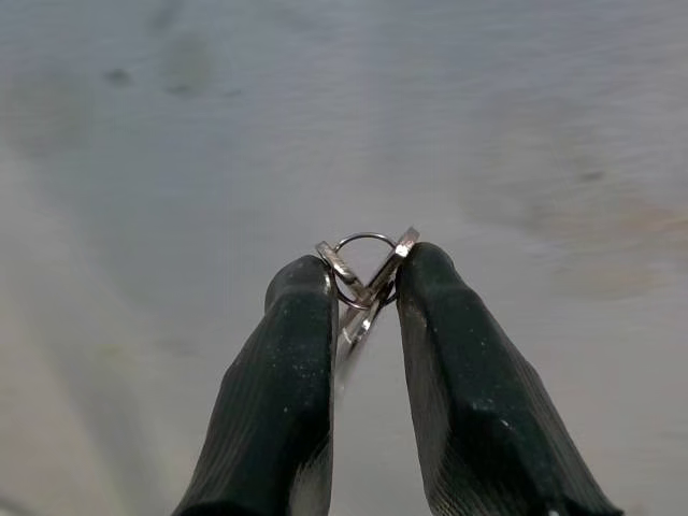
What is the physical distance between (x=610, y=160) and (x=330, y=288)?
133 mm

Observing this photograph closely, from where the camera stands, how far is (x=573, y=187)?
17.0 cm

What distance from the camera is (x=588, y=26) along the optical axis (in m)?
0.143

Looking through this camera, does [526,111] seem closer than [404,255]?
No

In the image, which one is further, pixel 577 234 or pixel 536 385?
pixel 577 234

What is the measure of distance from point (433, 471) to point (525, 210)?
141 mm

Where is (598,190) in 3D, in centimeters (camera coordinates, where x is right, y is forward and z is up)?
(9.9, 16.8, 2.3)

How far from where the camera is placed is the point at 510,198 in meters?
0.181

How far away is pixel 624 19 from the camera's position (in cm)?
14.0

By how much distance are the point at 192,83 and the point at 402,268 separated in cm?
16.4

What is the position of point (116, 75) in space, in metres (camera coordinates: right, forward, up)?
(-0.116, 0.220, 0.088)

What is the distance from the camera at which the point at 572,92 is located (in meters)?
0.154

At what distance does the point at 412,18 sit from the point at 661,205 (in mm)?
117

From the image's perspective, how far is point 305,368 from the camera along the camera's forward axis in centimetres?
6.2

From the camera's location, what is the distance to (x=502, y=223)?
7.38 inches

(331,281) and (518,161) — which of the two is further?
(518,161)

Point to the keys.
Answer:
[366,271]

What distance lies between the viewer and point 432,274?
85 mm
